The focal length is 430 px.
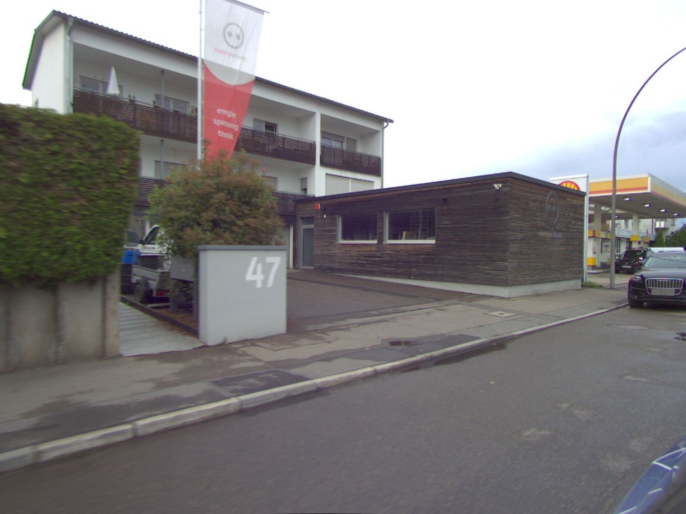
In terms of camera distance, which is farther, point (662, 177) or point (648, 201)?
point (648, 201)

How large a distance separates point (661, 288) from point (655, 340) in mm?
6042

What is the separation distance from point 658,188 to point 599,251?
679 centimetres

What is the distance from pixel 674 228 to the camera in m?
68.0

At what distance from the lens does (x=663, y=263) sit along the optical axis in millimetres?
14639

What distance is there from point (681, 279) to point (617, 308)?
78.4 inches

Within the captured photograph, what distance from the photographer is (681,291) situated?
1172 centimetres

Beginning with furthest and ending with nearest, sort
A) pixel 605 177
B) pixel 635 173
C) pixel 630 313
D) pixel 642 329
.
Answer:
pixel 605 177 > pixel 635 173 > pixel 630 313 > pixel 642 329

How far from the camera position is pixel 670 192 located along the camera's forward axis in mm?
26346

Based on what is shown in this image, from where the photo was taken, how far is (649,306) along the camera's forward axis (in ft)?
41.2

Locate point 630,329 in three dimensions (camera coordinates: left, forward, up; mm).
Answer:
(-6277, 8406, -1389)

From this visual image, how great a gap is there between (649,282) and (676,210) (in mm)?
34968

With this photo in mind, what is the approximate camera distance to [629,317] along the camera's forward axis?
9982mm

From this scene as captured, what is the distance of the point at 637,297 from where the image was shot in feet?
41.6

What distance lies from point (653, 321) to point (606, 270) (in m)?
23.4

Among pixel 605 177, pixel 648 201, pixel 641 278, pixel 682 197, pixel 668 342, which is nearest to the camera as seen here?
pixel 668 342

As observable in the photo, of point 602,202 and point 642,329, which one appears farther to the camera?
point 602,202

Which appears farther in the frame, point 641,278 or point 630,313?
point 641,278

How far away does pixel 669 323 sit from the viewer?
9.39 m

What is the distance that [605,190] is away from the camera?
26194 mm

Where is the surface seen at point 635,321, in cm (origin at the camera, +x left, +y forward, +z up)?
(-706, 929, -138)

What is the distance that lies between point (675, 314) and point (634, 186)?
56.7 feet

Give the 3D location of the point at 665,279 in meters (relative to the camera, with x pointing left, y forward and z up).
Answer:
(-9.86, 11.82, -0.59)
